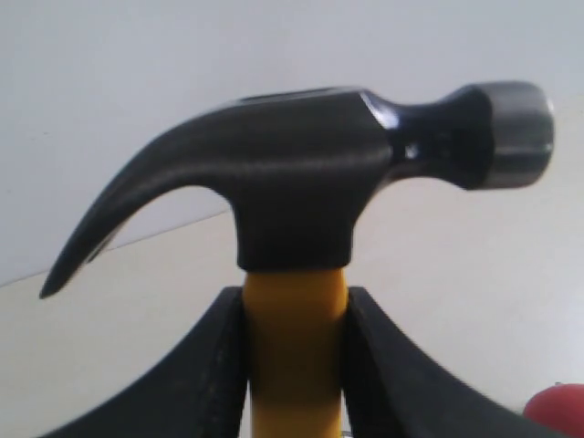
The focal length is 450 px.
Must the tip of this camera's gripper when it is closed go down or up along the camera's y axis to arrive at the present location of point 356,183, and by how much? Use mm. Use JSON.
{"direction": "up", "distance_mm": 35}

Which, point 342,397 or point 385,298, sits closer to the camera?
point 342,397

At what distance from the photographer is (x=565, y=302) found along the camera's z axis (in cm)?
42.5

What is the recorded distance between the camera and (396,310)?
412mm

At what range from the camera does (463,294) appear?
16.82 inches

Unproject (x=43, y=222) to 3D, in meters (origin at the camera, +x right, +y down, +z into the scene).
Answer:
(-0.216, 0.021, 0.395)

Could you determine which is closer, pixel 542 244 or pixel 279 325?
pixel 279 325

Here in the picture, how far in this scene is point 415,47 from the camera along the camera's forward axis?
0.479 meters

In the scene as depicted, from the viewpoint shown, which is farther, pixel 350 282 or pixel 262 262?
pixel 350 282

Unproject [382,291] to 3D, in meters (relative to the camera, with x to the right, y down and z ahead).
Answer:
(0.087, 0.088, 0.426)

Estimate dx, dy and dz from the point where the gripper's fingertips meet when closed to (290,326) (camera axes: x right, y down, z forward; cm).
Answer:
(-0.2, -0.4, -2.3)

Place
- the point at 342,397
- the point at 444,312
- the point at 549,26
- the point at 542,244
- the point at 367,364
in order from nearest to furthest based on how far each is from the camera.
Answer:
the point at 367,364 < the point at 342,397 < the point at 444,312 < the point at 542,244 < the point at 549,26

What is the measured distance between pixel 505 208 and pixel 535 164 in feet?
1.555

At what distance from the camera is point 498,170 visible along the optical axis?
0.085 meters

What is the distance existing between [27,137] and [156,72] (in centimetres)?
10.7

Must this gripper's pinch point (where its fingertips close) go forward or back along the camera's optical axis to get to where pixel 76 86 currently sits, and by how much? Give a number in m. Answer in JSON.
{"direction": "forward", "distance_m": 0.213}

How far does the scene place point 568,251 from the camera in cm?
47.1

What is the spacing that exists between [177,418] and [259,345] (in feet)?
0.122

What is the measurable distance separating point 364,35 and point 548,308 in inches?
12.17

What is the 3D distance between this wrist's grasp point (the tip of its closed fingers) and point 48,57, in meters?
0.285

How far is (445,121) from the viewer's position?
0.087 meters

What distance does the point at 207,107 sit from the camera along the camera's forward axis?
40.1 cm

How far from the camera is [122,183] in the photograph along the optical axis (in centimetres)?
8.9

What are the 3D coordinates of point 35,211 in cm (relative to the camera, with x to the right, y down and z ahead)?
(-21.7, 1.1, 38.5)

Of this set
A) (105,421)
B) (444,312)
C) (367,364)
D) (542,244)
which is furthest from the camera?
(542,244)
